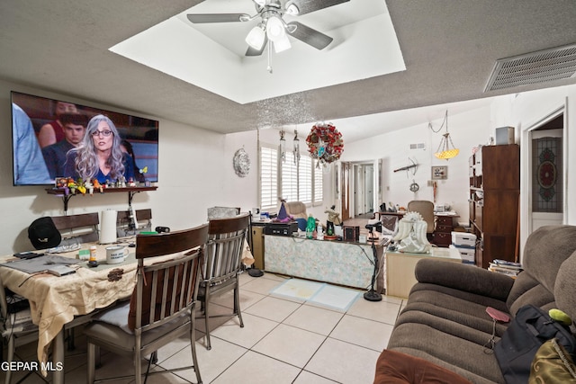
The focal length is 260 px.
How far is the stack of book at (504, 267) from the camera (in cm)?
250.4
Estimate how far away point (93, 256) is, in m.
1.863
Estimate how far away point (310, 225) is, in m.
3.740
